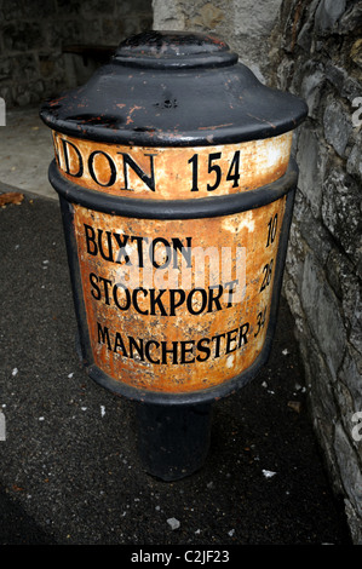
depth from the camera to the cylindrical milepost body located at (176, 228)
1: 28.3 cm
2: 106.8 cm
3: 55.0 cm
2

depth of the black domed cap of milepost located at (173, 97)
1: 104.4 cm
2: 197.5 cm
1

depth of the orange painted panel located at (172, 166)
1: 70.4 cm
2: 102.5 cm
2

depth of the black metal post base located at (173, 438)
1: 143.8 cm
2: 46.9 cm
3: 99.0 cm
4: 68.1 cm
1

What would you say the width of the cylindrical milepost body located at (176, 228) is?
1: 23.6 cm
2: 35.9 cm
2

